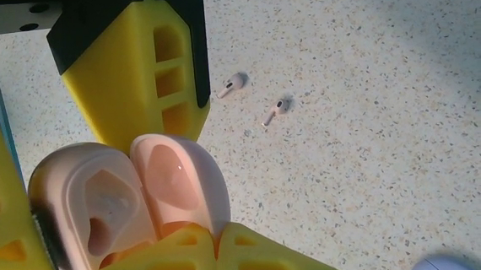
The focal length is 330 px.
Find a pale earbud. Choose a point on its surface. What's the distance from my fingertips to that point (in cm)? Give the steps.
Where the fingertips would meet: pixel (217, 241), depth: about 9.3 cm
Pale earbud: pixel (236, 82), depth: about 34.8 cm
Forward = object depth - fingertip depth = 34.8 - 9.3 = 25.5 cm
Right of the fingertips: about 2.4 cm
Down from the fingertips: about -7.3 cm
Straight-line distance = sqrt(forward^2 + right^2 + down^2) = sqrt(25.5^2 + 2.4^2 + (-7.3)^2) = 26.6 cm
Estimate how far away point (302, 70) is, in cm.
33.8
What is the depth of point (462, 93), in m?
0.28
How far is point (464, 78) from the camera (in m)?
0.28
